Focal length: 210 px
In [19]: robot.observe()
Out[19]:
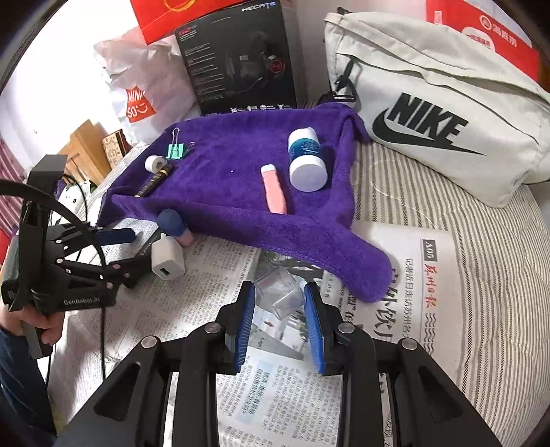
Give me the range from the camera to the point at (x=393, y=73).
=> 162 mm
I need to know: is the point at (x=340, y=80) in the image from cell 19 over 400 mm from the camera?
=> no
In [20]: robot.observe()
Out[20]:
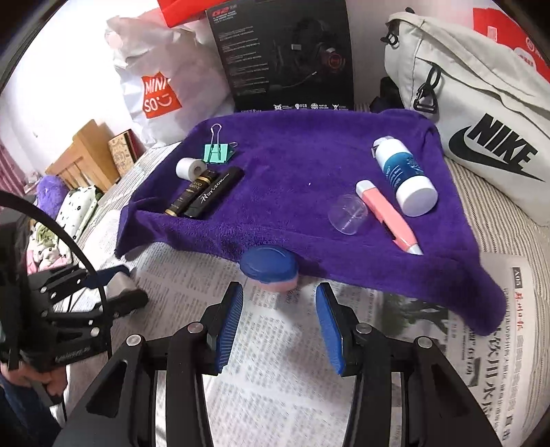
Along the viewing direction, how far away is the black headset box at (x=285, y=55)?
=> 231 mm
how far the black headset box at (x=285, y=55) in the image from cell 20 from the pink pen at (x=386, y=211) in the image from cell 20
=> 272 mm
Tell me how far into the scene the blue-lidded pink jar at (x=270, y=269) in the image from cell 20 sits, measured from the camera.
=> 125 mm
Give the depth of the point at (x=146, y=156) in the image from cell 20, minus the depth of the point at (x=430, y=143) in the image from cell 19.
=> 186 mm
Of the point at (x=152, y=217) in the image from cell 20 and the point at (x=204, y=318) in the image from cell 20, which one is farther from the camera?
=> the point at (x=152, y=217) in the image from cell 20
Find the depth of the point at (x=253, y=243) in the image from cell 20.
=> 137 mm
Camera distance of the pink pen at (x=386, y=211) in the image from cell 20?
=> 154 mm
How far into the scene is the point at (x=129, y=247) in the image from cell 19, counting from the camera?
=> 214 mm
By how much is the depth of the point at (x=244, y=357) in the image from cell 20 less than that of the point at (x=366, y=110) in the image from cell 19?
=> 91 mm
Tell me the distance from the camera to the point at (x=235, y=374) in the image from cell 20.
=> 118 mm
